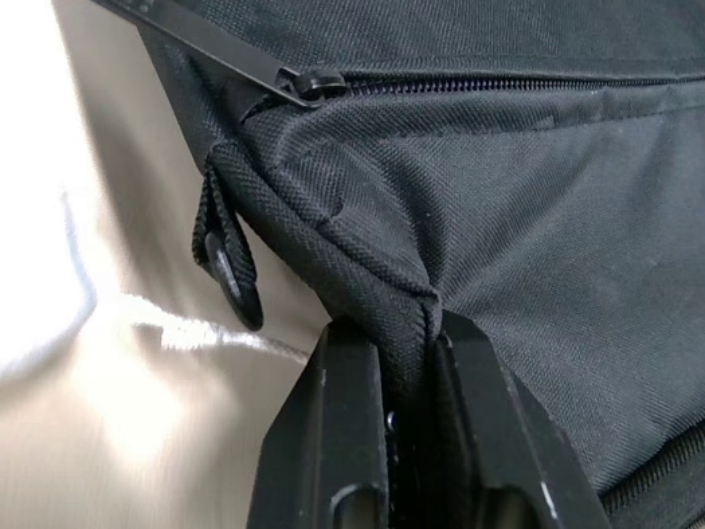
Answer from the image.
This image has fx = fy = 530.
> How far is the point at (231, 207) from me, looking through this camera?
Estimated at 8.8 cm.
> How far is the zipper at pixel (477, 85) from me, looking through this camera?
Estimated at 11.9 cm.
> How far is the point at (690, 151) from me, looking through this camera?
Estimated at 16.1 cm.
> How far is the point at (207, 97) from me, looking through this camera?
Estimated at 9.4 cm.
